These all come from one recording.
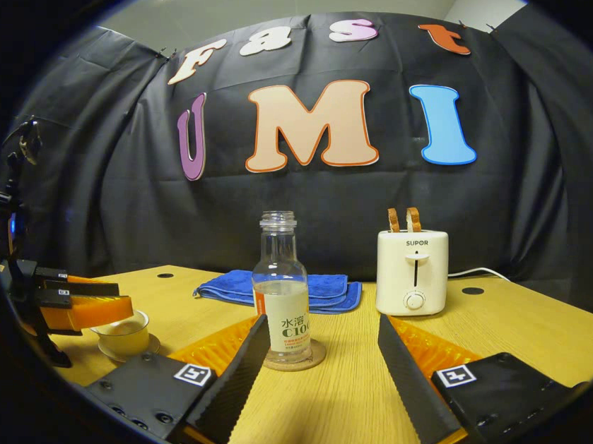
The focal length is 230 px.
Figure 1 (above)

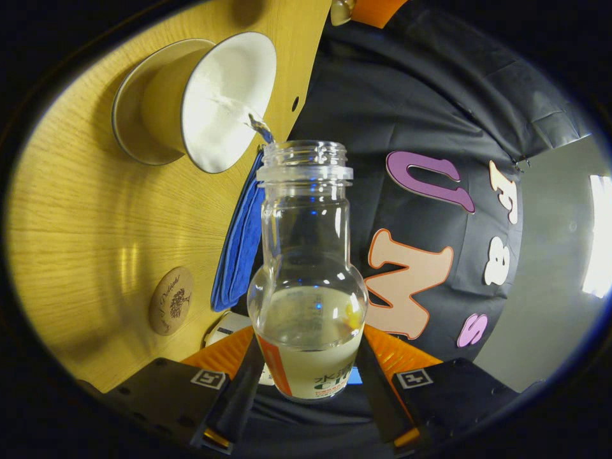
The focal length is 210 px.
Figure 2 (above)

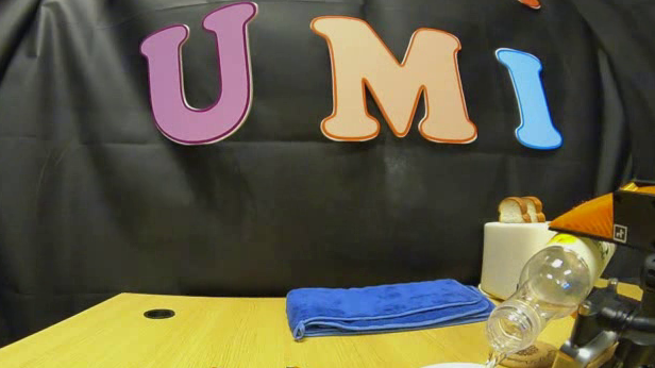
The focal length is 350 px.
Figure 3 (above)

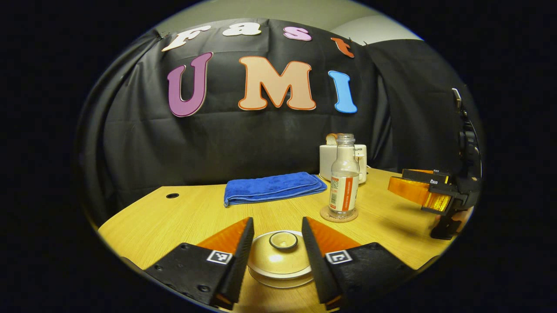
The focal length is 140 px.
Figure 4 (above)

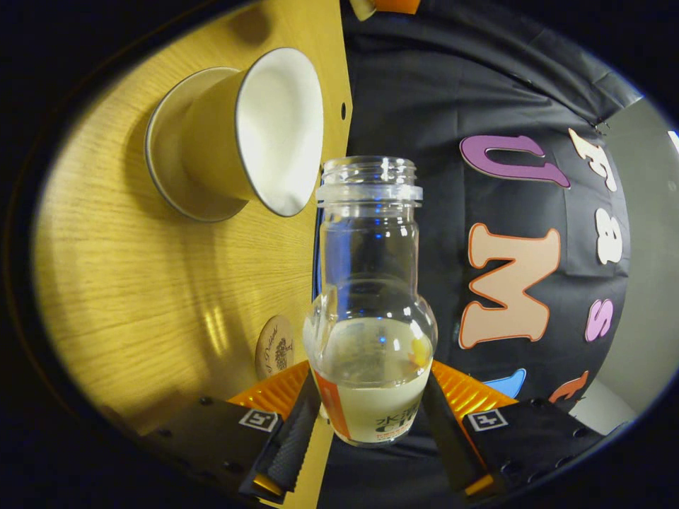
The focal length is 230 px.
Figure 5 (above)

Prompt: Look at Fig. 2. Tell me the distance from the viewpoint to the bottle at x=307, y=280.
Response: 7.9cm.

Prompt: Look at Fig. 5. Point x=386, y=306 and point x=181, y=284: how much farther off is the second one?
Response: Close to 4.7cm.

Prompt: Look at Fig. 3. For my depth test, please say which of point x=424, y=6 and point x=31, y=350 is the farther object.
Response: Point x=424, y=6 sits farther back.

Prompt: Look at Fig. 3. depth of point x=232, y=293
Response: I'd estimate 62.0cm.

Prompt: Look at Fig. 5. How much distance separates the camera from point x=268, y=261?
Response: Point x=268, y=261 sits about 25.0cm away.

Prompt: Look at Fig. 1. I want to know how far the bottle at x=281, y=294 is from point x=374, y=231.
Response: About 41.3cm, straight-line.

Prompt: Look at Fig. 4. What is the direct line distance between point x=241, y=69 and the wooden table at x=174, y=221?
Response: Looks like 66.9cm.

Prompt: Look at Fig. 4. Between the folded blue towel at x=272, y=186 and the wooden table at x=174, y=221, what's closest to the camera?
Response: The wooden table sits closer.

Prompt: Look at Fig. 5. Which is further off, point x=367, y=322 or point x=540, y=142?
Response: Point x=540, y=142 sits farther back.

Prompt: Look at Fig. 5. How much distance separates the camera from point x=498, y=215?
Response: It's about 50.1cm away.

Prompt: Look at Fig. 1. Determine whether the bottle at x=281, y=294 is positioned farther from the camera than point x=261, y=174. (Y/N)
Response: N

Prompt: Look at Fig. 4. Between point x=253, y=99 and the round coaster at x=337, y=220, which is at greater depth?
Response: Point x=253, y=99 is deeper.

